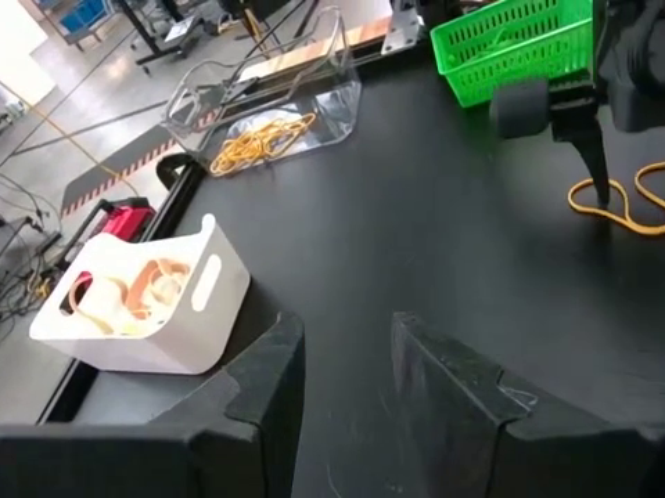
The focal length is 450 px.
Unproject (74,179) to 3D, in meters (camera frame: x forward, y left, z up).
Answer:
(3.416, 2.039, 0.552)

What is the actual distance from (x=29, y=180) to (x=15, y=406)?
8.781 feet

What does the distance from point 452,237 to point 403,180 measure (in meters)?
0.10

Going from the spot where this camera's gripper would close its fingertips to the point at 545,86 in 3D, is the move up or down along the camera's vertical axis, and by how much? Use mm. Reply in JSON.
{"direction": "up", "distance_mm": 131}

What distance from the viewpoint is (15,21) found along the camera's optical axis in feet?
16.00

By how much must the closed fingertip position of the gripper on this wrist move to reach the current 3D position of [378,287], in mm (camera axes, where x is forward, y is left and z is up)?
(283, -35, -13)

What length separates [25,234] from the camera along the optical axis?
10.140 ft

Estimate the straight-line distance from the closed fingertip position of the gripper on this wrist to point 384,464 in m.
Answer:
0.22

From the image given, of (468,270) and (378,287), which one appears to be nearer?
(468,270)

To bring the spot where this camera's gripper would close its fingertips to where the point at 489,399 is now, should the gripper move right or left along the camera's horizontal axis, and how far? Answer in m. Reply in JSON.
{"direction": "right", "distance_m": 0.018}

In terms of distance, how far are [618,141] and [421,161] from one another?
0.17 m

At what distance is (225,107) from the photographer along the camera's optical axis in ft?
2.50

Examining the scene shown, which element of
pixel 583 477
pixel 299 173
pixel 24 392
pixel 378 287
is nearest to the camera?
pixel 583 477

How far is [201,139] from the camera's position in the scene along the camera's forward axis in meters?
0.66

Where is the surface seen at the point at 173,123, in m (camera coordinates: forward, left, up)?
(0.607, 0.219, 0.173)

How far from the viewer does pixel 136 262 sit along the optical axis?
0.50 metres

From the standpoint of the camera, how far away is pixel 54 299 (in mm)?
459

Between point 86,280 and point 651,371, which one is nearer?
point 651,371

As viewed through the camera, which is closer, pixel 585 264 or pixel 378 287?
pixel 585 264

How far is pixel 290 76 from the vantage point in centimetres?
74.5

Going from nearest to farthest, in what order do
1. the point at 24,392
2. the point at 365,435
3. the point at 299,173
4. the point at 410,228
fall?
the point at 365,435 < the point at 410,228 < the point at 299,173 < the point at 24,392

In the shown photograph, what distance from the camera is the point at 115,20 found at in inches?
216.95

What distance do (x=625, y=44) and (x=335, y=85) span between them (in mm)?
326

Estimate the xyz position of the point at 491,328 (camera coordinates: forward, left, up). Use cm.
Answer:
(32.5, -11.3, -5.7)

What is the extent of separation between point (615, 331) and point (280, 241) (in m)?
0.32

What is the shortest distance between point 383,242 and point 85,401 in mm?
349

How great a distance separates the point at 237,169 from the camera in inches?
24.93
